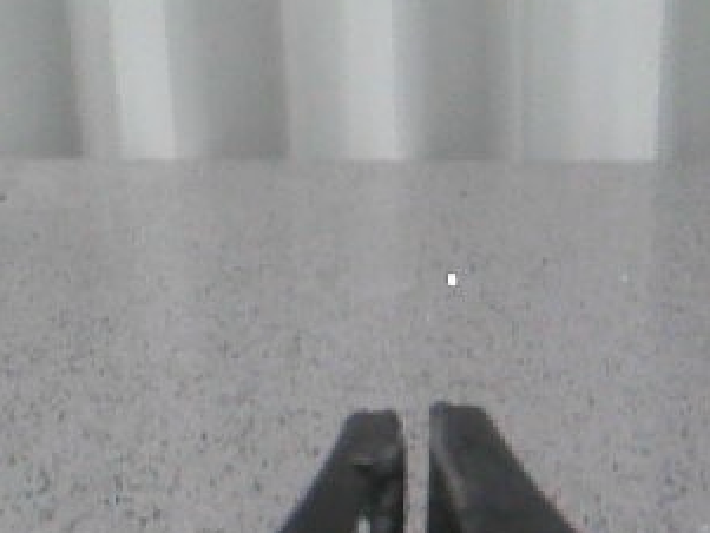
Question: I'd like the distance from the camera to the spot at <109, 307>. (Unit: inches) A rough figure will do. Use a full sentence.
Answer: In this image, the depth of the spot at <109, 307> is roughly 19 inches.

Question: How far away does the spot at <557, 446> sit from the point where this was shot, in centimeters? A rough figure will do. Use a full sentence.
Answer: Relative to the camera, the spot at <557, 446> sits at a depth of 36 centimeters.

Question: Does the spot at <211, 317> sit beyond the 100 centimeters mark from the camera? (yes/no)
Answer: no

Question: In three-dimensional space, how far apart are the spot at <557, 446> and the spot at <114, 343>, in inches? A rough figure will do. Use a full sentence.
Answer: The spot at <557, 446> and the spot at <114, 343> sit about 7 inches from each other.

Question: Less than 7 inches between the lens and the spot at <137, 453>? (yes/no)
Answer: no

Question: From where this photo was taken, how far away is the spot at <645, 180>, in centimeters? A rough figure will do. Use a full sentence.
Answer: Relative to the camera, the spot at <645, 180> sits at a depth of 65 centimeters.

